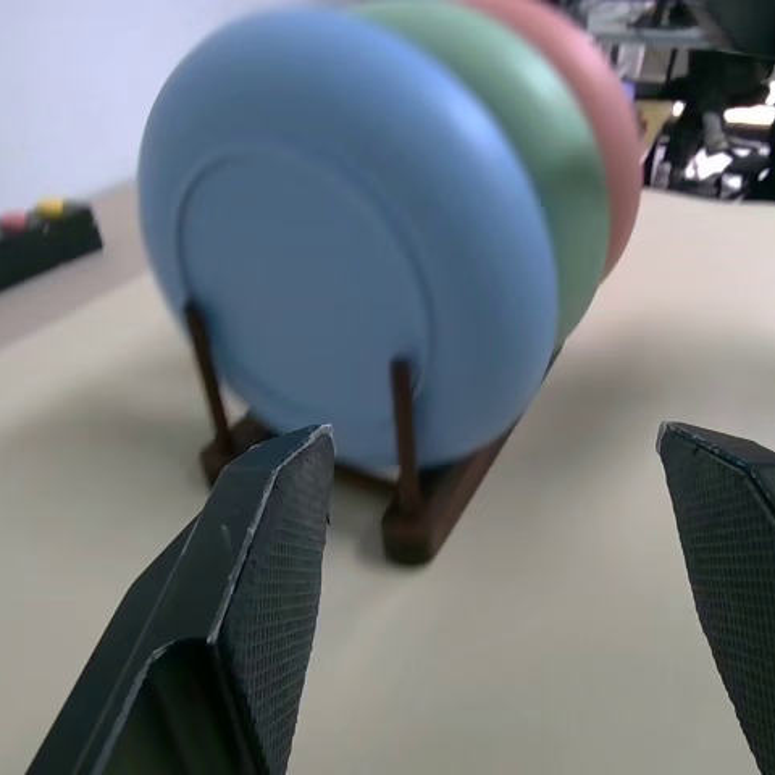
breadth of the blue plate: 16.9 cm
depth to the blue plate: 21.1 cm
